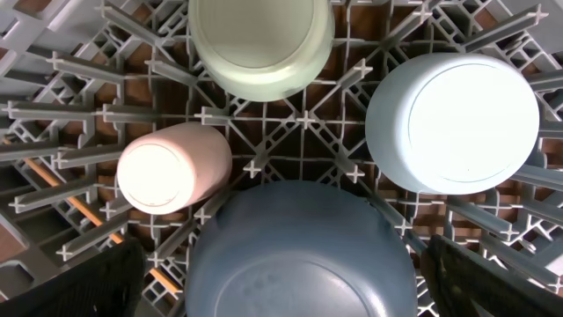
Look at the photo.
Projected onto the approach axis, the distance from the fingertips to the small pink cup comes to 10.2cm.
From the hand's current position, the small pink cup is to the left.
